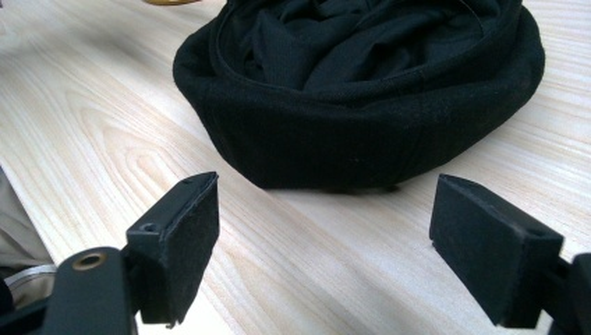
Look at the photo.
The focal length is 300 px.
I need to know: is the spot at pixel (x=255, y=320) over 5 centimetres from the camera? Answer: Yes.
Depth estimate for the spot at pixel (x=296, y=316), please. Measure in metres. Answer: Estimated at 0.131 metres.
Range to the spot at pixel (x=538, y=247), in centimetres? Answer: About 6.2 centimetres from the camera.
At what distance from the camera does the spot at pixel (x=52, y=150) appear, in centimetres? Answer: 22.8 centimetres.
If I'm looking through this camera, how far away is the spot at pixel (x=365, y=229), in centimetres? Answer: Approximately 14.9 centimetres.
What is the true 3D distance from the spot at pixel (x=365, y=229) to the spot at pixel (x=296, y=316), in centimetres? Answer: It's about 5.2 centimetres.
